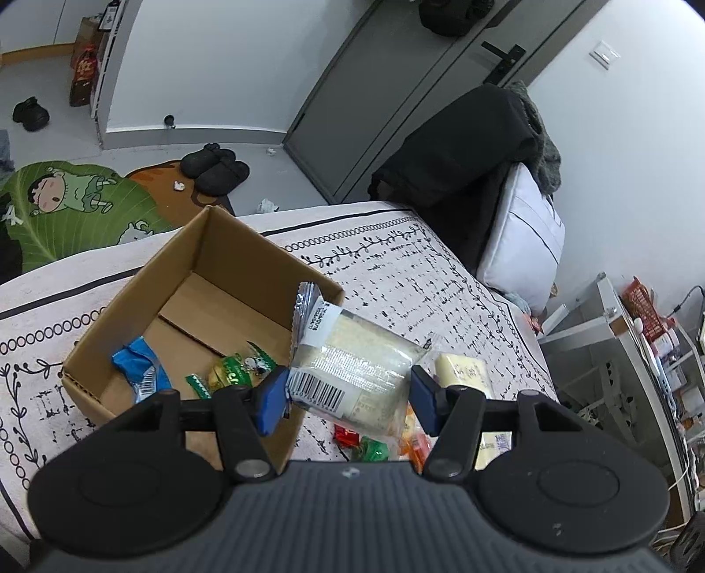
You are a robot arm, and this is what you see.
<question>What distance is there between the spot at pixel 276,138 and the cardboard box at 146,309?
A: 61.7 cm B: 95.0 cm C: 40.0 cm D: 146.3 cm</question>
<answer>D</answer>
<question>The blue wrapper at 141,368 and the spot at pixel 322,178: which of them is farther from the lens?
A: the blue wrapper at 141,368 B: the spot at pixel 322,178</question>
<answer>B</answer>
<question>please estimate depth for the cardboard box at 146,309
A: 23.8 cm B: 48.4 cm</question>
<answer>A</answer>
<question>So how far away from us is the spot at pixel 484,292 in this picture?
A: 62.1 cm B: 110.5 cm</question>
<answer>A</answer>
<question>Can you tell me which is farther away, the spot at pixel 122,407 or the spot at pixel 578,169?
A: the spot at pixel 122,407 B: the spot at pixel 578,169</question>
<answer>B</answer>
